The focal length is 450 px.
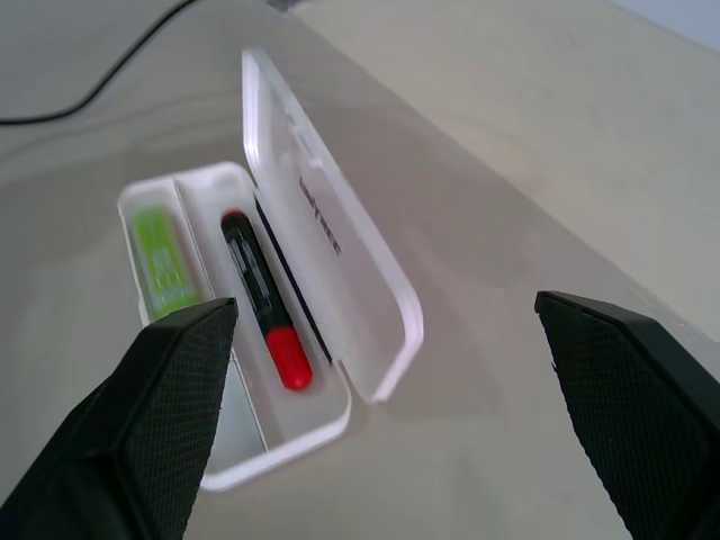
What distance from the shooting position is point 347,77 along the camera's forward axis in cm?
43.6

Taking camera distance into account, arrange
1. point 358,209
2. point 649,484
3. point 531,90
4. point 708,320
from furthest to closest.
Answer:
point 531,90, point 708,320, point 358,209, point 649,484

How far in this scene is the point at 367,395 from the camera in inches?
8.54

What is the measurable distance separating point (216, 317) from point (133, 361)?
0.078 feet

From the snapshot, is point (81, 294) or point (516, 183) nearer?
point (81, 294)

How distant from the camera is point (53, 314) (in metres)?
0.265

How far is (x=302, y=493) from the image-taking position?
0.710ft

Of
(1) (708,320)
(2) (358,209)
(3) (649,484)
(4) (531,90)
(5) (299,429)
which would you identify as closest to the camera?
(3) (649,484)

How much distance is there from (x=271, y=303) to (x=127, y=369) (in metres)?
0.184

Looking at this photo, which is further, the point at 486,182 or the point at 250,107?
the point at 486,182

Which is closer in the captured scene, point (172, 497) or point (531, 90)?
point (172, 497)

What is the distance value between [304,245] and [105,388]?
19.9cm

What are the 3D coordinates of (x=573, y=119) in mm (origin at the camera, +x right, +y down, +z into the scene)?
(212, -145, 426)

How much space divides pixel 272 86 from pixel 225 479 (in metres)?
0.194

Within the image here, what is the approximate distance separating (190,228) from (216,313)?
21.2cm

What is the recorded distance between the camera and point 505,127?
40.9cm

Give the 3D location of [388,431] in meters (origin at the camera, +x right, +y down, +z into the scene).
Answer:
(0.019, 0.087, 0.237)

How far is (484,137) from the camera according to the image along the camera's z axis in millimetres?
397

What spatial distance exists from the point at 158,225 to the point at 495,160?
273mm

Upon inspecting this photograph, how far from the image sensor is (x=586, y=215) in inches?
13.75

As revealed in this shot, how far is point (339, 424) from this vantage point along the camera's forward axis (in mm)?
231

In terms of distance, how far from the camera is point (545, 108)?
1.424 ft

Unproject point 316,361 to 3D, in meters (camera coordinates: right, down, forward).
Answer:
(-0.021, 0.051, 0.247)
